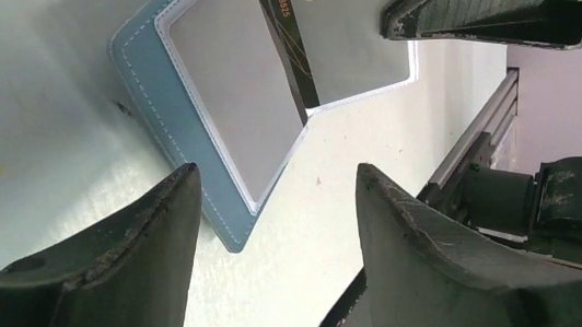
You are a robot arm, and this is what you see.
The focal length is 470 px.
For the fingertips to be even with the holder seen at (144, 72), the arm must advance 0.9in.
